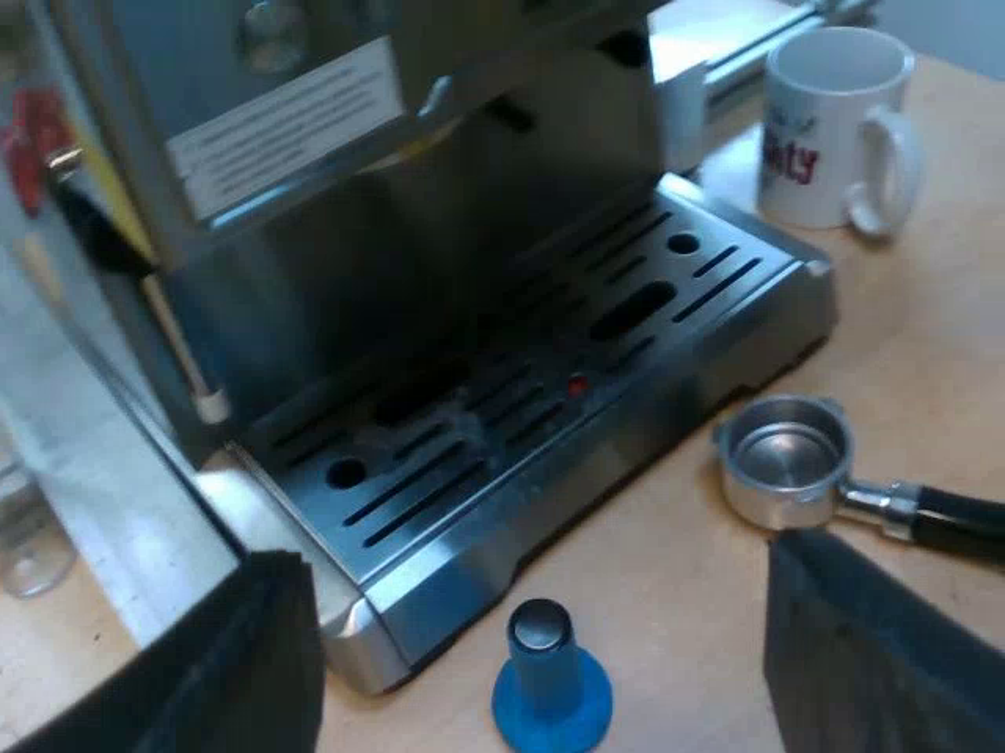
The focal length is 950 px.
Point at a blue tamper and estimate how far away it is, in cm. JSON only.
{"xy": [551, 691], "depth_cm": 36.7}
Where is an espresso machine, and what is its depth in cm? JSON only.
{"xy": [470, 204], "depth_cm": 48.1}
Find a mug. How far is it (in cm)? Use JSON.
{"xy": [825, 124], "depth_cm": 55.2}
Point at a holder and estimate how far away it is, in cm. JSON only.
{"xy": [784, 463], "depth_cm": 46.3}
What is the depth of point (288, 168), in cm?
27.4
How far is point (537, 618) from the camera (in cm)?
35.6
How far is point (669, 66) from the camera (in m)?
0.604
